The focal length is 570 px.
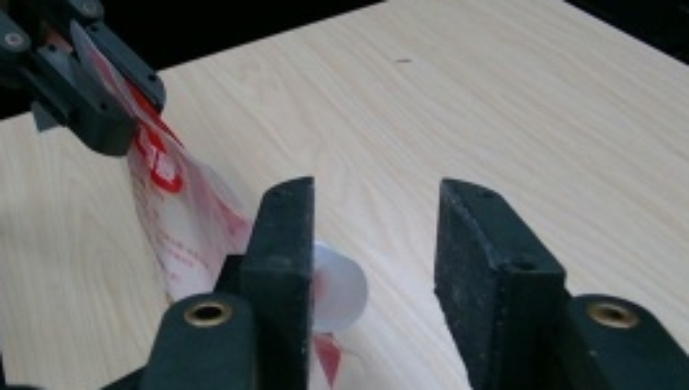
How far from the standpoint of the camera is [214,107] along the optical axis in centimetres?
48.9

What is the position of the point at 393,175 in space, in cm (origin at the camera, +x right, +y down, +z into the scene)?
(3.6, -1.5, 42.6)

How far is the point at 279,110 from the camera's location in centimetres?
48.4

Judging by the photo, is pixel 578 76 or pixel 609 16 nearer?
pixel 578 76

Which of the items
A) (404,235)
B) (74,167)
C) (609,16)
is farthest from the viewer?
(609,16)

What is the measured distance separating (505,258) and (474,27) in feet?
1.778

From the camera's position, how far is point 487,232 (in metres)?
0.085

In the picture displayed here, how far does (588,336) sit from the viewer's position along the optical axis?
0.066m

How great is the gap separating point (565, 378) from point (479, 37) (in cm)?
53.2

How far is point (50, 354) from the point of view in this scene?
32.3 cm

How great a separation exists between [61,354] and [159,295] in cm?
6.4

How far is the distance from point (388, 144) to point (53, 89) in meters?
0.297

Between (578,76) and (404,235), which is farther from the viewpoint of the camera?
(578,76)

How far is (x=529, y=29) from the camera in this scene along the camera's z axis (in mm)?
573

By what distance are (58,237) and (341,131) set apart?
227 millimetres

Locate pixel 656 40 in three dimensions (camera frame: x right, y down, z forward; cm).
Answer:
(82.8, -41.2, 151.7)

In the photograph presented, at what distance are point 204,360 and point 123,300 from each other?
0.319m

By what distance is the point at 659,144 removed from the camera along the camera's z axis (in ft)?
1.472

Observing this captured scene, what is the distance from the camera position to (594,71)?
0.520 meters

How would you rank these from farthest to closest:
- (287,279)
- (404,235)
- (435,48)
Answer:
(435,48)
(404,235)
(287,279)

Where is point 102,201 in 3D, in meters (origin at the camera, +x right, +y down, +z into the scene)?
(-0.178, 0.005, 0.410)

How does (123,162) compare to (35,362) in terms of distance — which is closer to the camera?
(35,362)

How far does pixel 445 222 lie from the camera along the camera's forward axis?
10.2 cm
